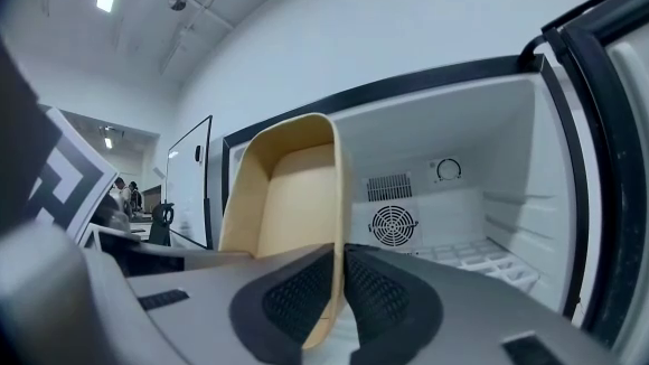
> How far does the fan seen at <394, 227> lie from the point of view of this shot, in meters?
It's about 0.312 meters away.
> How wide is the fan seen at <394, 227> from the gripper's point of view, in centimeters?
Around 8.3 centimeters, I'd say.
